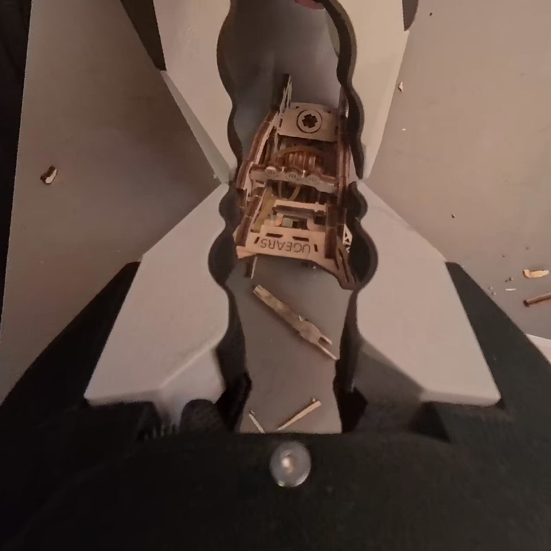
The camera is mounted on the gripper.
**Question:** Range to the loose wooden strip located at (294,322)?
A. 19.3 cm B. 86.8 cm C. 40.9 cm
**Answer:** A

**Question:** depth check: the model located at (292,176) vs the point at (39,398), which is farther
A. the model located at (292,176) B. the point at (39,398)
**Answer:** A

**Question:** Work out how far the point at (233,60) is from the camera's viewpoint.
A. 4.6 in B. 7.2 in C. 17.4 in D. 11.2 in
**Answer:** B

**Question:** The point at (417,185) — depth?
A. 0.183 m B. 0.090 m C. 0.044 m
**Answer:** A

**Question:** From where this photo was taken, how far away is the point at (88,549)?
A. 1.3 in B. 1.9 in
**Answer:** B

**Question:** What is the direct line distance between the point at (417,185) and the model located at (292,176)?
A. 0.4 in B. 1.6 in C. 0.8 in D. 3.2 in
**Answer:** D

